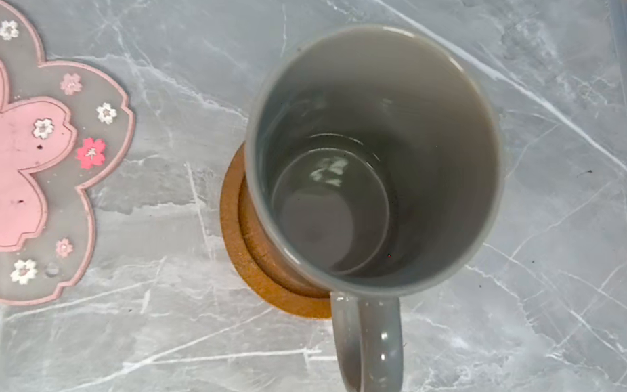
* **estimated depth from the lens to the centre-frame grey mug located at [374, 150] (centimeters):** 24
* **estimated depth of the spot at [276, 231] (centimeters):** 13
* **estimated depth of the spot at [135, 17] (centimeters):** 27
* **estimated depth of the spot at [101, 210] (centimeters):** 24
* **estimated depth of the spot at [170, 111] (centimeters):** 26
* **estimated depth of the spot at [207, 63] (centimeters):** 27
